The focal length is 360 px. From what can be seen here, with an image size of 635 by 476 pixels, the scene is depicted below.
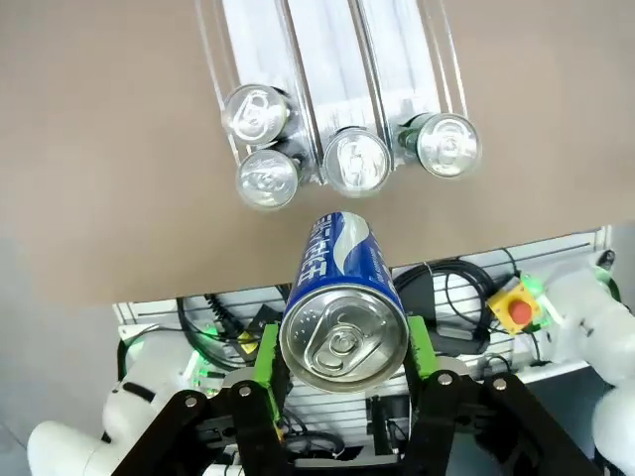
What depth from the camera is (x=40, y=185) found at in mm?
444

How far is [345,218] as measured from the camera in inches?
8.29

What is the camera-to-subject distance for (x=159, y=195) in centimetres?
43.8

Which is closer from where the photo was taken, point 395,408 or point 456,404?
point 456,404

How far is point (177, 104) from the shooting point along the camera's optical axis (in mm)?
394

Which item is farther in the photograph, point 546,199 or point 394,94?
point 546,199

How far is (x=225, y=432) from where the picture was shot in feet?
0.335

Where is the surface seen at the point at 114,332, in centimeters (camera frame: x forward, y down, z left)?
(160.4, 46.2, 104.0)

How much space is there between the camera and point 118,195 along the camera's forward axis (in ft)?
1.449

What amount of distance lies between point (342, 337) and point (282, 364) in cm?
2.6

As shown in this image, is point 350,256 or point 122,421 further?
point 122,421

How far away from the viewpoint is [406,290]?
23.86 inches

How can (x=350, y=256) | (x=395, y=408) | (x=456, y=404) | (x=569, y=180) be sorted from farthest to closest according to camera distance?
(x=395, y=408)
(x=569, y=180)
(x=350, y=256)
(x=456, y=404)

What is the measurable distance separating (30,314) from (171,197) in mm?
2015

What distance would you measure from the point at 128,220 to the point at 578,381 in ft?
3.023

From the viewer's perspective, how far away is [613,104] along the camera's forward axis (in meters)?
0.345

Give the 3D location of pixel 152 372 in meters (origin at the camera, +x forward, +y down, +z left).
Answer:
(0.569, 0.232, 0.295)

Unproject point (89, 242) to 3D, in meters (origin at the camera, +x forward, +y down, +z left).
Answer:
(0.471, 0.000, 0.346)

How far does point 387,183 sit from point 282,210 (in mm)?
130

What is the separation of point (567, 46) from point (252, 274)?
0.519 m

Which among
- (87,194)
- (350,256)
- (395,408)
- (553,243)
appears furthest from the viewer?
(395,408)

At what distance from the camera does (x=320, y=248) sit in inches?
6.89

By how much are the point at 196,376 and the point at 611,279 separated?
877mm
